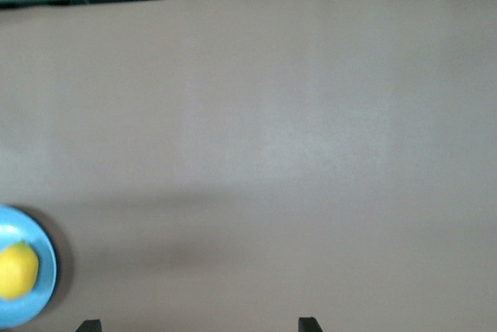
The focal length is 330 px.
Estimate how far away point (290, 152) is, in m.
0.522
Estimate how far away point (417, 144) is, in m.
0.513
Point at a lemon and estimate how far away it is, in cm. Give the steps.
Position in the image: (13, 273)
Opposite edges: (2, 250), (24, 294)
Size in the image = sqrt((24 - 2)**2 + (294 - 250)**2) = 49 px
Actual size ~ 7.7 cm
Distance from the camera = focal length * actual size / size in the image = 330 * 7.7 / 49 = 51.9 cm
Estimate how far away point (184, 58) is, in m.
0.515
